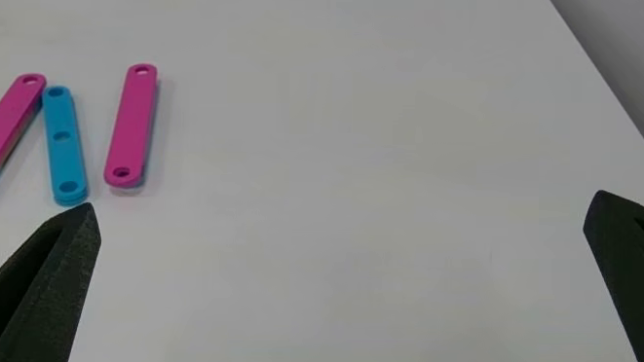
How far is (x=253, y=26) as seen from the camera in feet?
1.725

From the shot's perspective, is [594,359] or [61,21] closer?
[594,359]

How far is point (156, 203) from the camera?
0.338 m

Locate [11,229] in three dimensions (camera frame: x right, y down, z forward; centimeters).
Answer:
(-15.8, 2.4, 31.3)

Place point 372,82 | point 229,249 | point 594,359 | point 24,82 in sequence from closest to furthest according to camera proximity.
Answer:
point 594,359
point 229,249
point 24,82
point 372,82

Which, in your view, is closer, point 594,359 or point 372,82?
point 594,359

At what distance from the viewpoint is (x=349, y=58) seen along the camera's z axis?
0.495 metres

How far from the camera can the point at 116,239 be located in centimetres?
31.3

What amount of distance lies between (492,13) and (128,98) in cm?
34.1

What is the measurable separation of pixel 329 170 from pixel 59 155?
0.154m

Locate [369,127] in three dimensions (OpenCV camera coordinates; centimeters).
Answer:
(3.0, -3.3, 41.8)

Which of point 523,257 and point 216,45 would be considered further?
point 216,45

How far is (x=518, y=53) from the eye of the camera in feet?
1.724

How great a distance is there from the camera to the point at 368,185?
0.367 m

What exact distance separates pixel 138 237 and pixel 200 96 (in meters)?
0.144

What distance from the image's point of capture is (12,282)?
3.85 inches

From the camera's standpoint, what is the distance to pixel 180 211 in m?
0.335

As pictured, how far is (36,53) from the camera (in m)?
0.463

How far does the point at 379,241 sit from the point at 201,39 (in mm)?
252

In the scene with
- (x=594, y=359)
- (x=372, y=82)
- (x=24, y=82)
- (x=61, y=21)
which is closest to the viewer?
(x=594, y=359)

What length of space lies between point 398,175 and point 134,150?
6.04 inches

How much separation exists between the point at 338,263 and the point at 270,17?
0.962ft

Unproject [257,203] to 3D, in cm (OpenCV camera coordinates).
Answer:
(-3.5, 1.3, 34.5)
